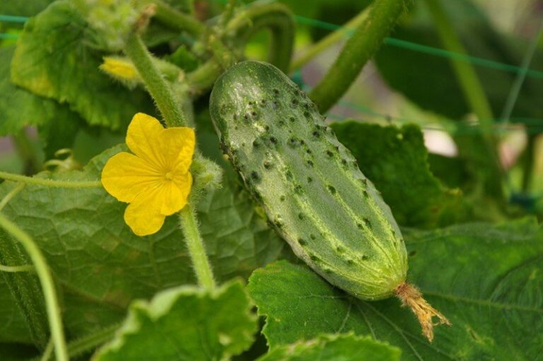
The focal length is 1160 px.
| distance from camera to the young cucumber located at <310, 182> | 40.6 cm |
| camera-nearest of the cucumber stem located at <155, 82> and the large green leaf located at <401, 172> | The cucumber stem |
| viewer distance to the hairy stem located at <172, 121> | 40.6 cm |
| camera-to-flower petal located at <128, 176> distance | 39.6 cm |
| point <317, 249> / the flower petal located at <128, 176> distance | 6.9 cm |
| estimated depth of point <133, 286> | 44.3 cm |
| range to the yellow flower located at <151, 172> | 39.7 cm |
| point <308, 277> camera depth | 40.9 cm |
